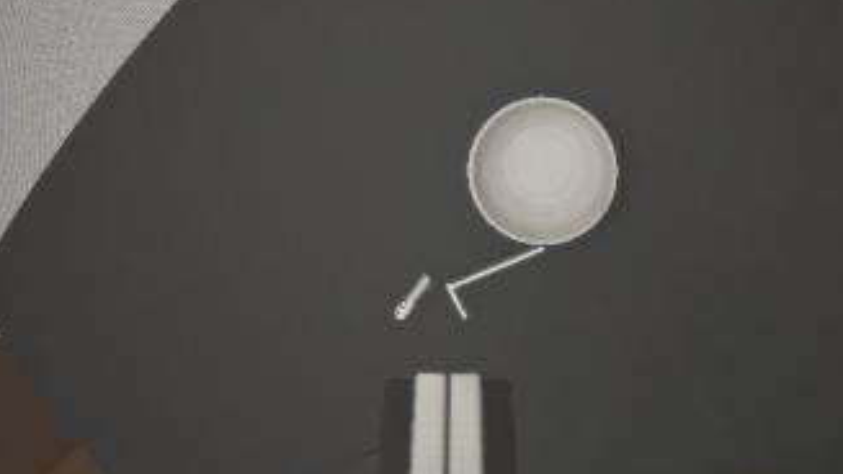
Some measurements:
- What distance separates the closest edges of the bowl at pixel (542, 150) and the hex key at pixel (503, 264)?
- about 2.2 centimeters
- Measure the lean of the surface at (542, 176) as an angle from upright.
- about 90 degrees
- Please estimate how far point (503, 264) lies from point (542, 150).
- about 9.2 centimeters
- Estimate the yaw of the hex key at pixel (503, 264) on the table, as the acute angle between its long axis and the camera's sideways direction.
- about 27 degrees
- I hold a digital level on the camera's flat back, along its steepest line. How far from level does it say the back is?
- about 19 degrees
